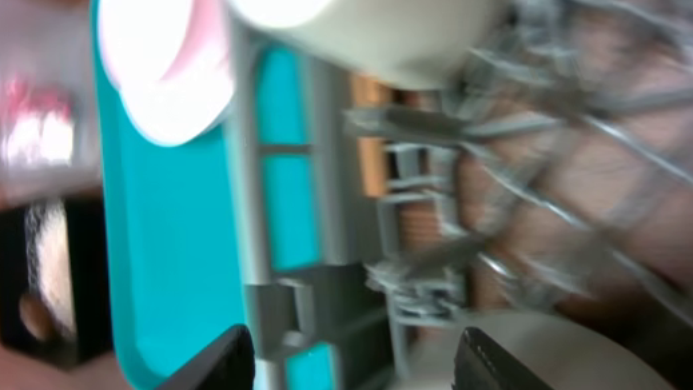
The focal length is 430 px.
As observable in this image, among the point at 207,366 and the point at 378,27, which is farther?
the point at 378,27

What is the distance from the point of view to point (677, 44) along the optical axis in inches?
6.08

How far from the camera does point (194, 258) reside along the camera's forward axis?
370 millimetres

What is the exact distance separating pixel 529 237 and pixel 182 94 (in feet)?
0.92

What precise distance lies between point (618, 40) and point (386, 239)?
0.14 metres

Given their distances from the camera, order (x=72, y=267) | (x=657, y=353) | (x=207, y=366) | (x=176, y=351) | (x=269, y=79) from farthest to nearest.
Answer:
(x=72, y=267), (x=176, y=351), (x=269, y=79), (x=657, y=353), (x=207, y=366)

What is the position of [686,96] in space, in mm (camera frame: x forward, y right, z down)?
(156, 125, -36)

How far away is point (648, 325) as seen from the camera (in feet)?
0.55

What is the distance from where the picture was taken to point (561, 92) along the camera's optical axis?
0.17 meters

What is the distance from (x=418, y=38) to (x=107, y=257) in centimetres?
42.6

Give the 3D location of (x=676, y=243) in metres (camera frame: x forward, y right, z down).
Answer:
(0.163, 0.127, 0.019)

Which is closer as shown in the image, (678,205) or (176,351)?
(678,205)

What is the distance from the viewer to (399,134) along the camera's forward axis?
6.75 inches

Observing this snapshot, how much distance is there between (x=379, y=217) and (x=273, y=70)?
14.2cm

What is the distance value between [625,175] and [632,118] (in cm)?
2.3

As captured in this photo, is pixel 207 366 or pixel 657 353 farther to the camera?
pixel 657 353

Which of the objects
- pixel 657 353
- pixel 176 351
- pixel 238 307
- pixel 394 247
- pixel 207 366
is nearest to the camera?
pixel 207 366

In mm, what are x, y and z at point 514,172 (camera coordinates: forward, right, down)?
(197, 77, -10)

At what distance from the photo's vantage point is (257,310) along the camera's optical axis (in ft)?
0.56

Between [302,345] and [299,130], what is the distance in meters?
0.15

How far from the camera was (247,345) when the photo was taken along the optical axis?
0.09 m

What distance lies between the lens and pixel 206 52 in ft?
1.01

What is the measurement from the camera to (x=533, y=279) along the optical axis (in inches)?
7.71
